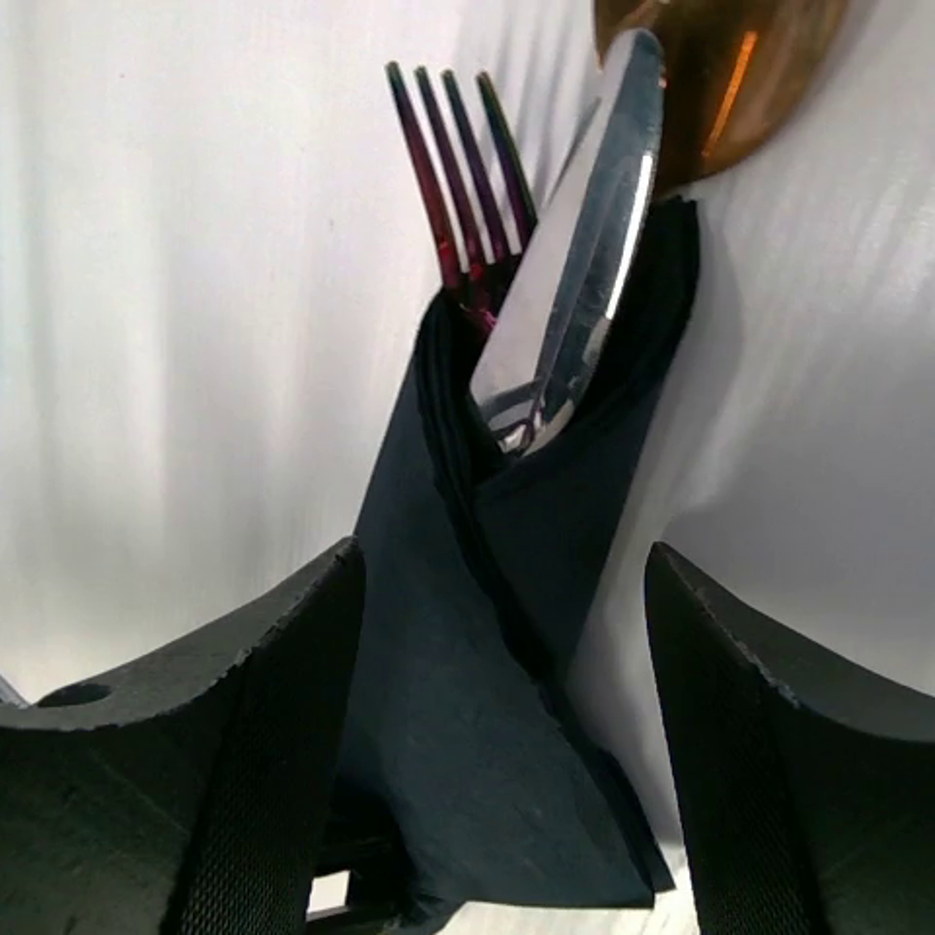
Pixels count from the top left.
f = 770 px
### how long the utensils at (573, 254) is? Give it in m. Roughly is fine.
Approx. 0.07 m.

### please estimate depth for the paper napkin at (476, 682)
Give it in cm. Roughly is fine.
Approx. 17 cm.

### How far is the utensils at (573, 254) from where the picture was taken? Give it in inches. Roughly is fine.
Approx. 5 in.

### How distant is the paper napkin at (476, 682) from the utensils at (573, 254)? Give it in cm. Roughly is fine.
Approx. 10 cm.

